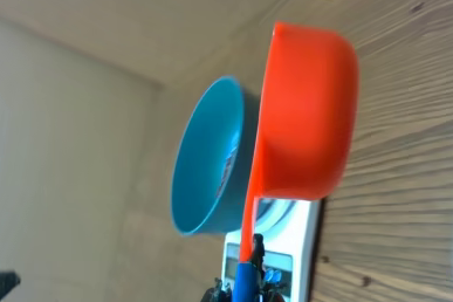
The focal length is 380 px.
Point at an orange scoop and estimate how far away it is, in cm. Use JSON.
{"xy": [309, 91], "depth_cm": 11.4}
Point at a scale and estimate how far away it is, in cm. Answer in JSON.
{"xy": [288, 217], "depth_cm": 37.0}
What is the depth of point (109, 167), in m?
1.092
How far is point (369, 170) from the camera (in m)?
0.330
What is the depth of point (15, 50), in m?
0.937
